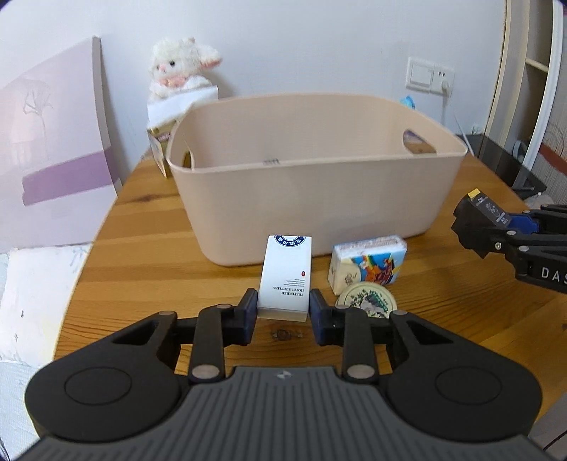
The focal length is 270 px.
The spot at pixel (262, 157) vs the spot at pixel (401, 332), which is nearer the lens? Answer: spot at pixel (401, 332)
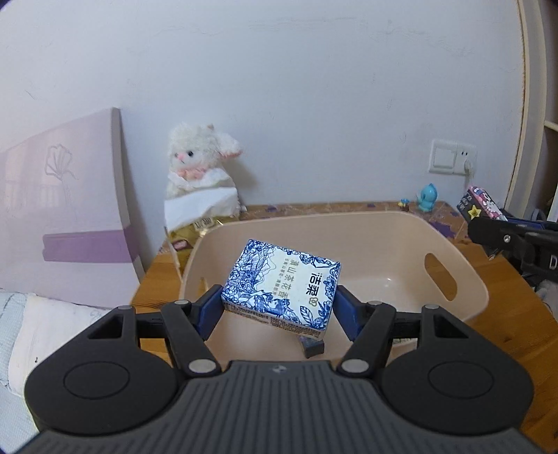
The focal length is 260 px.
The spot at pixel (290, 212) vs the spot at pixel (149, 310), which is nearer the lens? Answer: spot at pixel (149, 310)
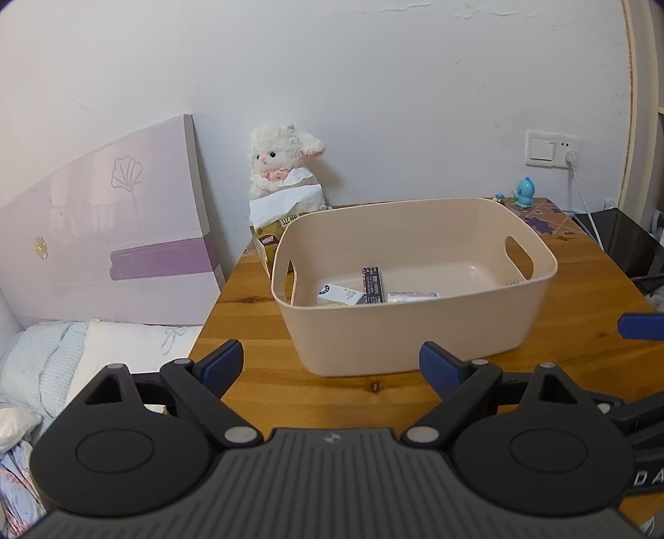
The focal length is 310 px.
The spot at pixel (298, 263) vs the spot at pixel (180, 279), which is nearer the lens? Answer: spot at pixel (298, 263)
